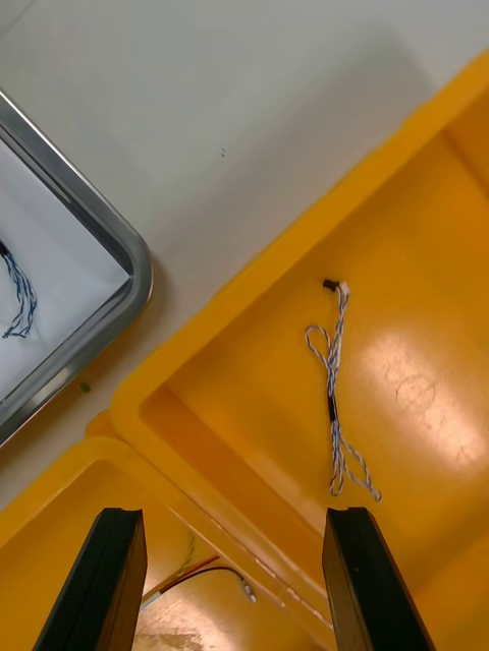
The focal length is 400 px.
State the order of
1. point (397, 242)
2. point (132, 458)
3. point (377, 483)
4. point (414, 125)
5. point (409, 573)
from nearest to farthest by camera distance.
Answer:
point (414, 125) < point (132, 458) < point (397, 242) < point (377, 483) < point (409, 573)

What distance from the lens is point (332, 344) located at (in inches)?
11.68

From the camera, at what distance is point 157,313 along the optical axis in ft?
0.941

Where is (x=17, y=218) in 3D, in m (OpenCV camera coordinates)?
(-0.143, -0.071, 0.262)

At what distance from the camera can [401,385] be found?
311mm

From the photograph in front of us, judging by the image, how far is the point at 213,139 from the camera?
0.874 ft

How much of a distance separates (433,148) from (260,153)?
0.123 metres

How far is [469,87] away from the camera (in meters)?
0.208

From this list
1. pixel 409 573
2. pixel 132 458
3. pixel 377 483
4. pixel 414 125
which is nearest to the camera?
pixel 414 125

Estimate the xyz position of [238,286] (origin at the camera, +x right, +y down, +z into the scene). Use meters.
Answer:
(0.002, -0.021, 0.220)

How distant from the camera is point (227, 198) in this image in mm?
275

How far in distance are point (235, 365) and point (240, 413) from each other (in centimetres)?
3.8

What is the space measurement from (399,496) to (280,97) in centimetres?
32.0

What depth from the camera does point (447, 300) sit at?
0.300 meters

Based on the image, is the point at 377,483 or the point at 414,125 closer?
the point at 414,125

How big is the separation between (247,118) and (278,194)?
0.054 meters

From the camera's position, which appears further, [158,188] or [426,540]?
[426,540]

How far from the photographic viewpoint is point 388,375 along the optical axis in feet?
1.010

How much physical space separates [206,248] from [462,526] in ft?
1.050

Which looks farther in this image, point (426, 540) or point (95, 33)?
point (426, 540)

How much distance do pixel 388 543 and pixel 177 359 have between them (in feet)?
0.851

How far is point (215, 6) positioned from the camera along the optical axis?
0.823 feet

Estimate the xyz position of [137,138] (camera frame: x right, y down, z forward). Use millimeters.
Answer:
(-65, -122, 262)
